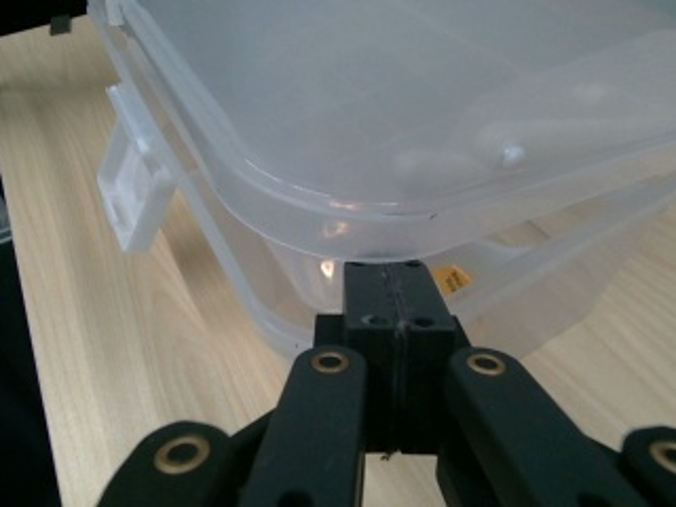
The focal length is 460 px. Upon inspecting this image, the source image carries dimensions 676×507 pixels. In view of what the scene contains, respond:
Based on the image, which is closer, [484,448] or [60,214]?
[484,448]

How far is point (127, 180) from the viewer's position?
0.750 feet

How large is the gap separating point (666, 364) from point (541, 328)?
0.065 m

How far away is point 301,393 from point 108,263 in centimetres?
26.0

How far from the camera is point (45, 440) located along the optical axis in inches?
11.67

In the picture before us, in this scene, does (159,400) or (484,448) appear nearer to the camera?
(484,448)

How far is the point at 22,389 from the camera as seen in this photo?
1.026ft

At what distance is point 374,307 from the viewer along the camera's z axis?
0.273 ft

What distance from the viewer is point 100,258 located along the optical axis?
0.286 metres

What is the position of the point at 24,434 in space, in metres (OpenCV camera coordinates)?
(-0.204, 0.117, 0.294)

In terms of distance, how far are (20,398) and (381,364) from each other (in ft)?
1.090

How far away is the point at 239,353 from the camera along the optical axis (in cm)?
23.8

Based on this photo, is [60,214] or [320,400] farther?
[60,214]

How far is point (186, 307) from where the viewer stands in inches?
10.19

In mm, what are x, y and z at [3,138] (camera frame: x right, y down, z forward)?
(-280, -96, 379)

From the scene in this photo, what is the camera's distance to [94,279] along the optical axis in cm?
27.5

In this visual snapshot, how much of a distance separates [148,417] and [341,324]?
0.171m
